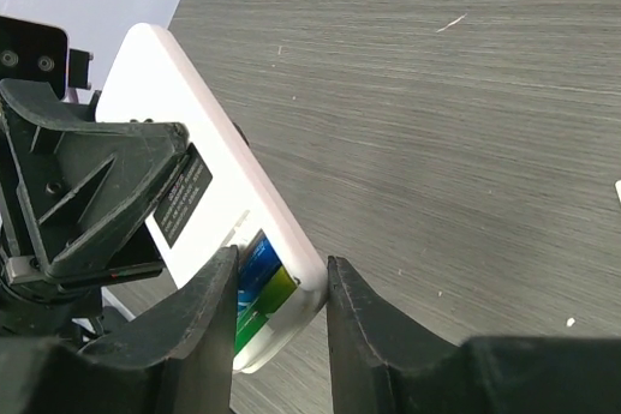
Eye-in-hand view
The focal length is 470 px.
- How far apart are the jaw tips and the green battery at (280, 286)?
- 1.3 cm.
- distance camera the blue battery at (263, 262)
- 14.1 cm.
